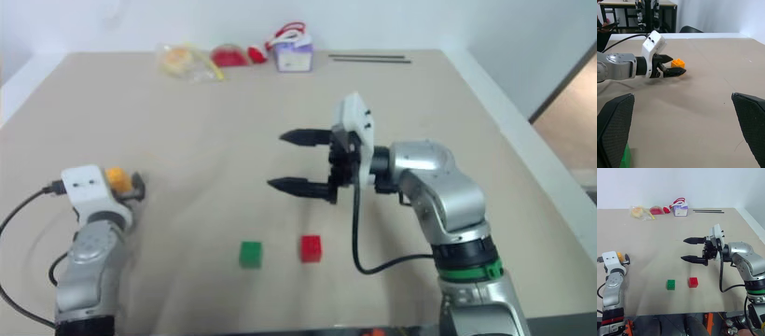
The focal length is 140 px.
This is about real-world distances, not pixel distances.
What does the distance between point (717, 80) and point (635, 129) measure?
264mm

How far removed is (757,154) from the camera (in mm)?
78

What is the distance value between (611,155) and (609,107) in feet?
0.073

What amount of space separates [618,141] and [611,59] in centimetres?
24.4

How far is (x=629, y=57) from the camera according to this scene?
0.980 feet

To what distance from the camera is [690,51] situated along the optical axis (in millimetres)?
578

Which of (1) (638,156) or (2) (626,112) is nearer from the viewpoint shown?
(2) (626,112)

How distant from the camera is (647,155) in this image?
0.216m

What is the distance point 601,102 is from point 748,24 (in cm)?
84.9

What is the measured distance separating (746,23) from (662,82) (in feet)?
2.317

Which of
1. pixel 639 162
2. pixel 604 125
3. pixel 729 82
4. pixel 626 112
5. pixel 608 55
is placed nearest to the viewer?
pixel 604 125

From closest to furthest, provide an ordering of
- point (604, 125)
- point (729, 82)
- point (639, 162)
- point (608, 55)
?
point (604, 125), point (639, 162), point (608, 55), point (729, 82)

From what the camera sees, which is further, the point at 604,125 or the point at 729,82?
the point at 729,82

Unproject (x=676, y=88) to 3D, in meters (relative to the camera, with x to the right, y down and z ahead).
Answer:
(-0.014, 0.010, 0.367)

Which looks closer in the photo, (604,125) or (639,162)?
(604,125)

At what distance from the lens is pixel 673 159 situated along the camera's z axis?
0.215 meters

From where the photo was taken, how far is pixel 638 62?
0.316 metres

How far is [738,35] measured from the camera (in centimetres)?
84.9

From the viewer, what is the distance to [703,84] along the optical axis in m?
0.393

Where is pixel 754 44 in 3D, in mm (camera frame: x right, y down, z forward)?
(371, -200, 739)

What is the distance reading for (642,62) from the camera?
0.321m

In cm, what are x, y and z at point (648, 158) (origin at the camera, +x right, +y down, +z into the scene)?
(-5.1, 11.4, 21.2)

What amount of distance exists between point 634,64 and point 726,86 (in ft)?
0.811
